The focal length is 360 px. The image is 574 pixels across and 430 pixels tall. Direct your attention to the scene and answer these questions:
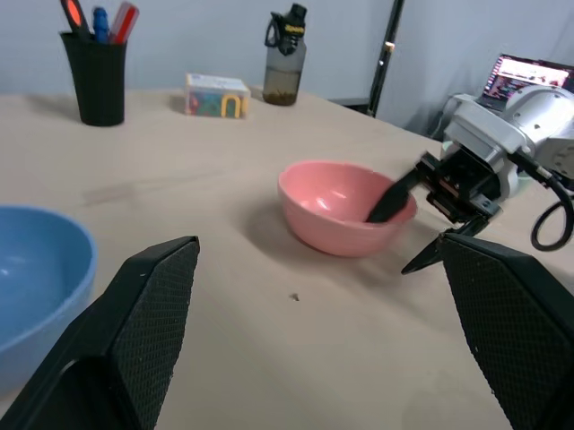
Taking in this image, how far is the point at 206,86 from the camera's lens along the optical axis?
0.620 meters

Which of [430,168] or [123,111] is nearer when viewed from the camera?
[430,168]

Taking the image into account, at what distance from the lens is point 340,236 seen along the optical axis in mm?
301

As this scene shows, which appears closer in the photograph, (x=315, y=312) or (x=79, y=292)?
(x=79, y=292)

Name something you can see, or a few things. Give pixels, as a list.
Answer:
- laptop (531, 77)

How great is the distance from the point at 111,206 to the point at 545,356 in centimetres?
36.2

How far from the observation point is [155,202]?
0.366 meters

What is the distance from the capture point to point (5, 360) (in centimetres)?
16.2

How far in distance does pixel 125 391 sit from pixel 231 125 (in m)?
0.598

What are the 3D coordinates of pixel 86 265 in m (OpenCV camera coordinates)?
(-0.134, 0.034, 0.230)

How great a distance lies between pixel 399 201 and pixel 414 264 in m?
0.059

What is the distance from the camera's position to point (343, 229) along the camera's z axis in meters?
0.293

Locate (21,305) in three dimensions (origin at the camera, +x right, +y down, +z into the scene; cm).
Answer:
(-17.2, 5.9, 22.3)

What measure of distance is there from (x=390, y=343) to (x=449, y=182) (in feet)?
0.461

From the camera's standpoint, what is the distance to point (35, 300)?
0.228m

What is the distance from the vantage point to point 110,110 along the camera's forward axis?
51.0 cm

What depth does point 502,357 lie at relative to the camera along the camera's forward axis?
0.072m
